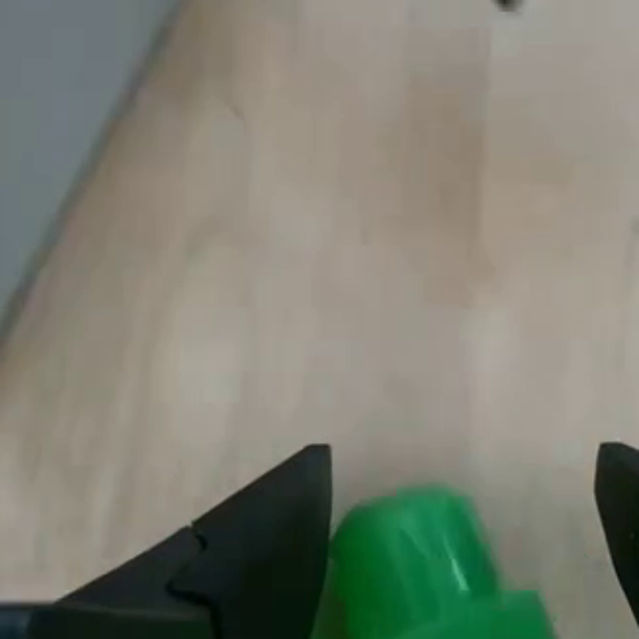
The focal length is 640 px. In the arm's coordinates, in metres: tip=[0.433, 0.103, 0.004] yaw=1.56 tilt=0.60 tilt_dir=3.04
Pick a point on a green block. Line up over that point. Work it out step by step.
Green block: pixel (426, 595)
Where the gripper would land: (459, 465)
Offset right in the picture ~ -0.007 m
Offset up in the picture ~ -0.020 m
Picture right, in the arm's axes = (cos(yaw), sin(yaw)) = (cos(1.56), sin(1.56)) = (0.011, 1.000)
Picture up, in the arm's axes = (-sin(yaw), cos(yaw)) = (-1.000, 0.011)
Move = offset right * picture right + offset up * picture up = -0.007 * (0.011, 1.000) + (-0.020) * (-1.000, 0.011) = (0.020, -0.007) m
Goal = tip + move = (0.433, 0.103) + (0.020, -0.007) = (0.453, 0.096) m
Length of the move = sqrt(0.020**2 + (-0.007)**2) = 0.021 m
Lined up before the move (within 0.02 m)? 0.021 >= 0.02, so no
